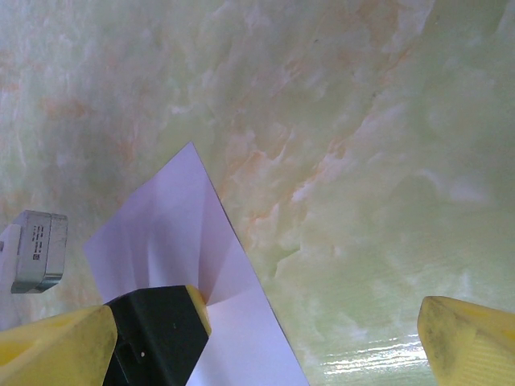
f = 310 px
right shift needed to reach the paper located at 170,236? nope
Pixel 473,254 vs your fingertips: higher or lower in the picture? Pixel 473,254 is higher in the picture.
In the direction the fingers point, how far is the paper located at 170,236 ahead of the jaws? Looking down the gripper's axis, the fingertips are behind the paper located at 170,236 by 13.4 centimeters.
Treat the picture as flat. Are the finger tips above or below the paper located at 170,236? The finger tips appear below the paper located at 170,236 in the picture.
